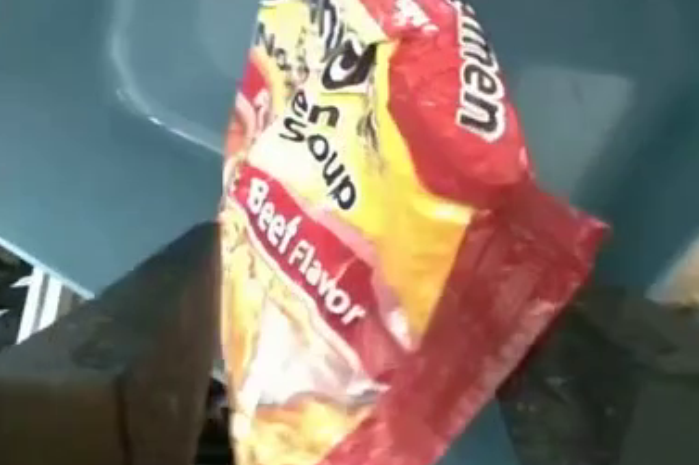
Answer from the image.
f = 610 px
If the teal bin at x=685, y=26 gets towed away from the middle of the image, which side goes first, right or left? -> Right.
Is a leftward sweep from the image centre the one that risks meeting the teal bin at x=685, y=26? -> No.
